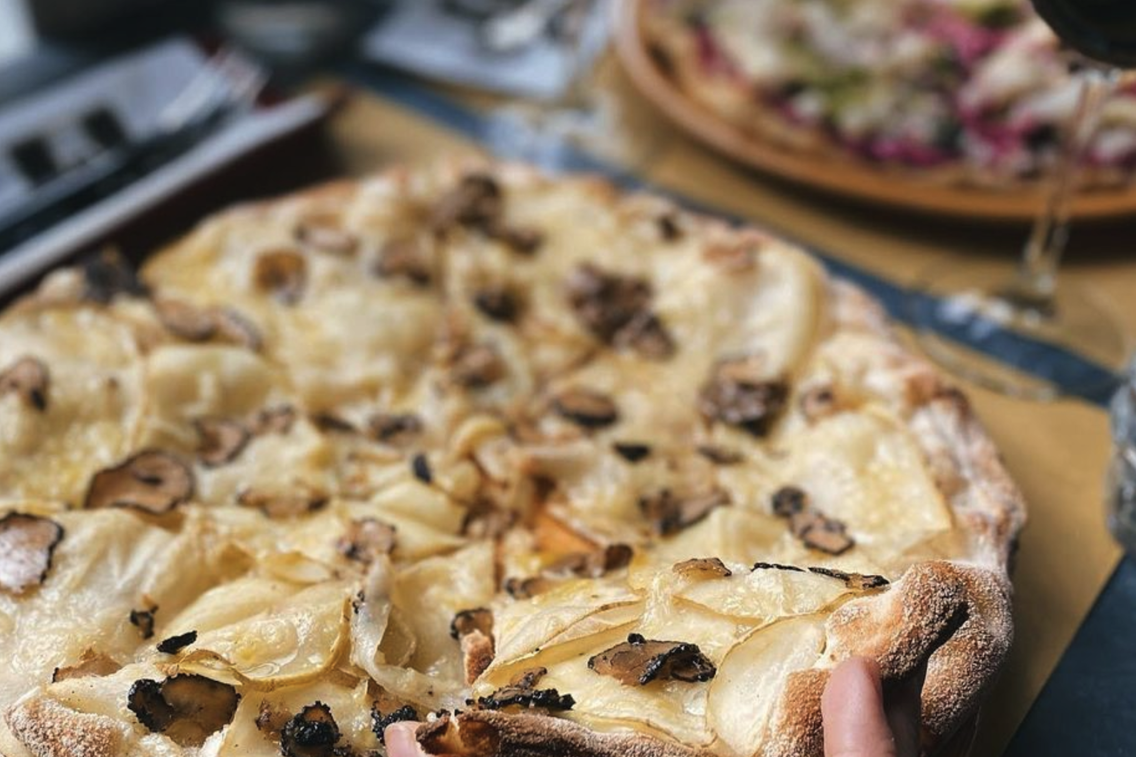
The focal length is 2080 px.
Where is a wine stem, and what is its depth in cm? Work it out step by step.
Location: (1060, 198)
Edge pixels: (1026, 307), (1101, 69)
Span in pixels = √((1101 − 1026)² + (307 − 69)²) = 250 px
Physical span ≈ 8.5 cm
Depth = focal length × physical span / span in pixels = 2080 × 8.5 / 250 = 70.7 cm
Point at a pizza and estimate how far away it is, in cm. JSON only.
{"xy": [427, 524], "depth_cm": 59.7}
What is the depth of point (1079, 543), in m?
0.638
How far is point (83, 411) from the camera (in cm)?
60.5
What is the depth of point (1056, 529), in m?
0.642
